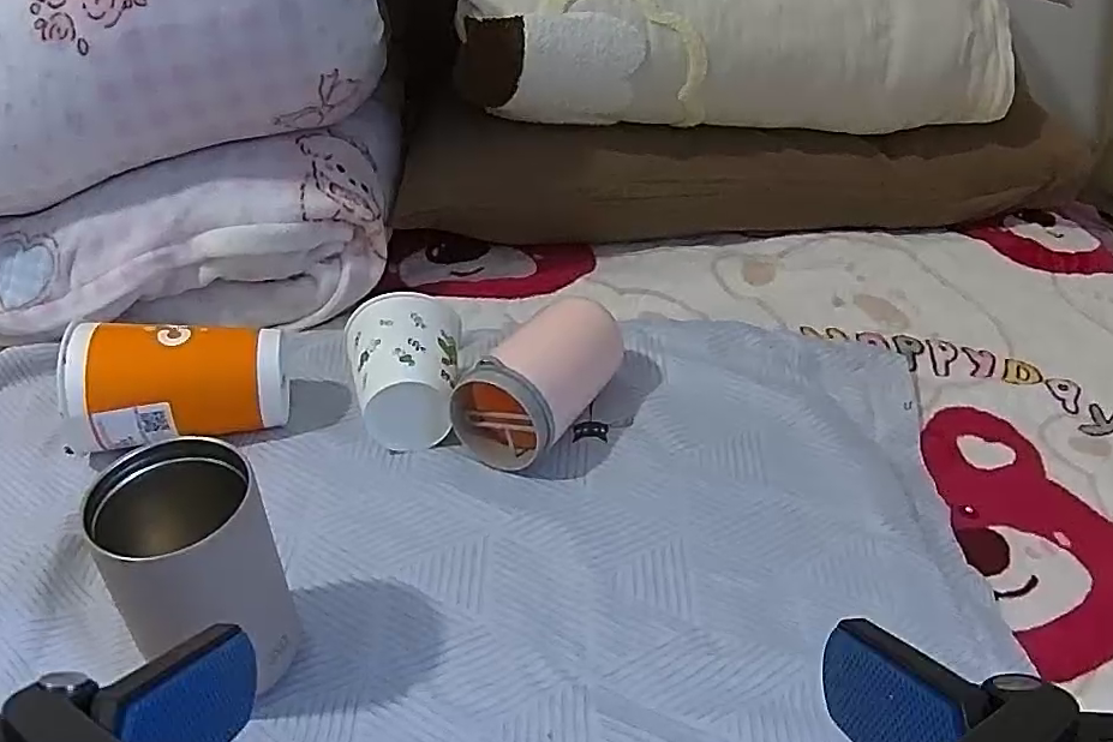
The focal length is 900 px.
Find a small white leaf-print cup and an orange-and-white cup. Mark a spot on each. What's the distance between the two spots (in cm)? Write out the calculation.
Small white leaf-print cup: pixel (398, 335), depth ≈ 51.5 cm
Orange-and-white cup: pixel (130, 383), depth ≈ 48.7 cm
Gap in the image plane ≈ 16.0 cm
Depth gap = 51.5 − 48.7 = 2.8 cm
Total distance = √(gap in the image plane² + depth gap²) = √(16.0² + 2.8²) = 16.2 cm
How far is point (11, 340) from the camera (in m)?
0.61
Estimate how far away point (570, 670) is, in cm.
39.1
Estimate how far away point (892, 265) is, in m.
0.72
